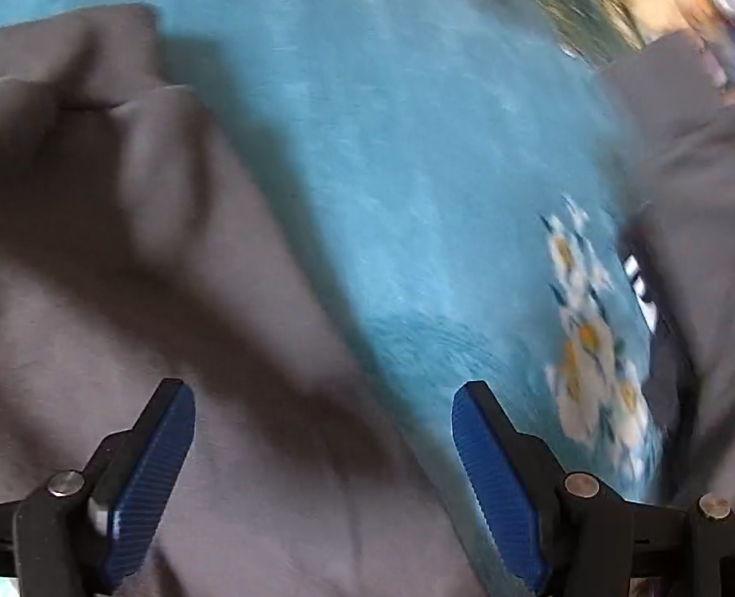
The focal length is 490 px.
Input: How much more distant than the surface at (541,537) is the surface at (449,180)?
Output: 209 mm behind.
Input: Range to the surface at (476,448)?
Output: Close to 101 mm.
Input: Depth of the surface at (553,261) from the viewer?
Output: Roughly 329 mm from the viewpoint.
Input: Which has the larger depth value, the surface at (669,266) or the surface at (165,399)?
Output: The surface at (669,266) is farther.
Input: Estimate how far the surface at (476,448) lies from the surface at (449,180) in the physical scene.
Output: 205 mm
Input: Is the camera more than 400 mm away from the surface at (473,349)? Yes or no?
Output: no
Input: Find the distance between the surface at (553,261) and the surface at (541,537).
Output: I get 287 mm.
